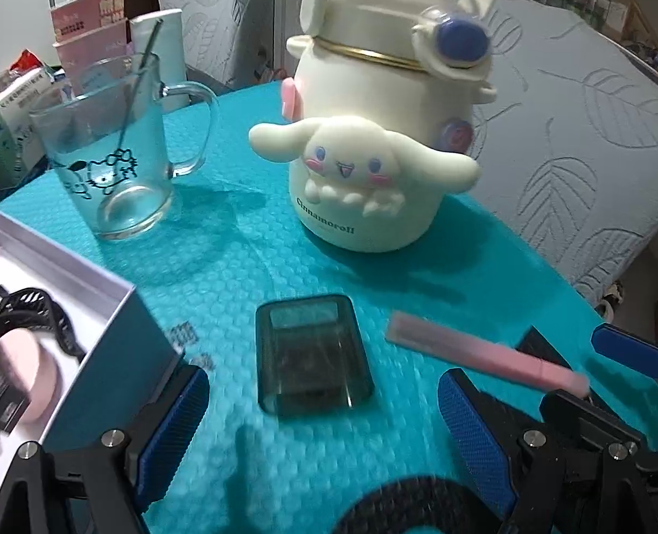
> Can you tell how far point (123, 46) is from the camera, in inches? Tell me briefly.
From the lens, point (123, 46) is about 9.2 inches away.
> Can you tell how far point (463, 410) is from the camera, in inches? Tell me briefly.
From the lens, point (463, 410) is about 3.5 inches away.
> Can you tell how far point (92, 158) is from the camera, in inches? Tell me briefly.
From the lens, point (92, 158) is about 5.4 inches away.
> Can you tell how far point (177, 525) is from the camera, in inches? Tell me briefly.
From the lens, point (177, 525) is about 3.9 inches away.
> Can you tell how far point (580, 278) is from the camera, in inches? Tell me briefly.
From the lens, point (580, 278) is about 10.5 inches away.
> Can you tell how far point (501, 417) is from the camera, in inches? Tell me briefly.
From the lens, point (501, 417) is about 3.1 inches away.
